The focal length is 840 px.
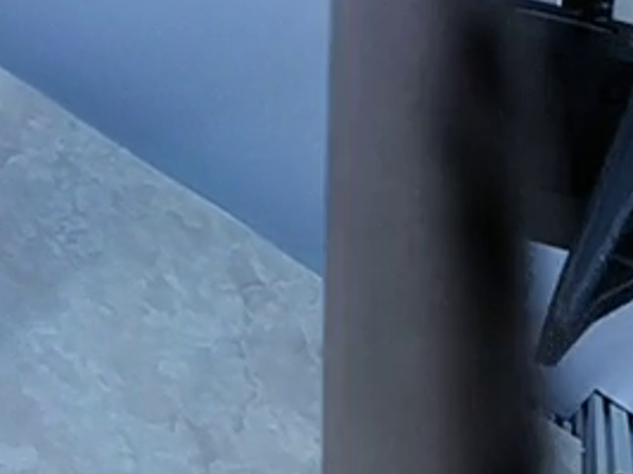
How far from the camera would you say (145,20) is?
0.691m

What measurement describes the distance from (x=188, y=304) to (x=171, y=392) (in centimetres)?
8.7

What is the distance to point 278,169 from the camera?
0.715 metres

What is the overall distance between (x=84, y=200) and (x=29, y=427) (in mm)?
216

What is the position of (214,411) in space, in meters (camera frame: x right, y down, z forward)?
(-0.058, 0.100, 0.472)

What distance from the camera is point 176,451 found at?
0.432 metres

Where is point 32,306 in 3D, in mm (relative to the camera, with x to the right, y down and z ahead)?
(-162, 40, 458)

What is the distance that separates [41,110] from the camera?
24.90 inches

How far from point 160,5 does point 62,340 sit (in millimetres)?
342

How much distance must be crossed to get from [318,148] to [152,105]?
0.499 ft

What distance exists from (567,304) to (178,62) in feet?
1.885

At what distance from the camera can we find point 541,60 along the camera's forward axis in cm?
20.5

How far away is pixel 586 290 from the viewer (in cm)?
17.7

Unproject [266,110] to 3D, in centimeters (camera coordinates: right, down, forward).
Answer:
(-4.2, -10.6, 69.6)

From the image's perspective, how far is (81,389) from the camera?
43.0cm

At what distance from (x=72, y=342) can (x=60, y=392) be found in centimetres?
4.0

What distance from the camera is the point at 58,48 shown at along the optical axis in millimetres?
720

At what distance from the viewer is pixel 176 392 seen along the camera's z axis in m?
0.469
